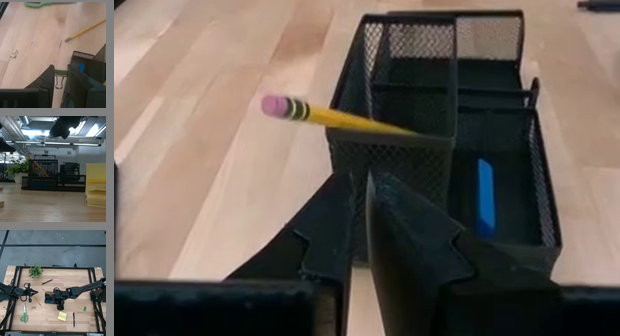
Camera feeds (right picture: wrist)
### Give me the range from the camera to the pencil @ (329, 116). Answer in centimetres. No need to be exact. Tell me briefly.
It's 17 centimetres away.

### Would the small blue block @ (484, 195) remain out ahead of the end effector after it moves 5.6 centimetres forward? (yes/no)
Yes.

### What translation, sideways and vertical only, points the jaws at the small blue block @ (484, 195) in centimetres? No need to be exact. Tell me briefly.
The offset is 8 centimetres to the right and 7 centimetres down.

